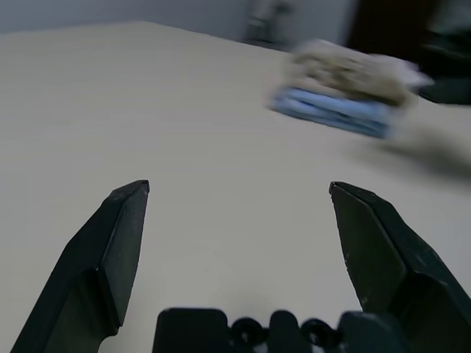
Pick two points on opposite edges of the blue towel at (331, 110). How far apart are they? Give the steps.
Physical size ≈ 3.9 cm
Edges: (328, 125), (335, 98)
Size in the image = √((335 − 328)² + (125 − 98)²) = 28 px
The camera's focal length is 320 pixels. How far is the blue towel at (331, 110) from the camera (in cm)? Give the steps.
Distance = focal length × physical size / size in the image = 320 × 3.9 / 28 = 44.6 cm
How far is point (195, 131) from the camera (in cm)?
42.2
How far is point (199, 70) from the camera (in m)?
0.694
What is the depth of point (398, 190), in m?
0.330
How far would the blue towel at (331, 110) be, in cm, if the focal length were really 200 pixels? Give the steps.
Distance = focal length × physical size / size in the image = 200 × 3.9 / 28 = 27.9 cm
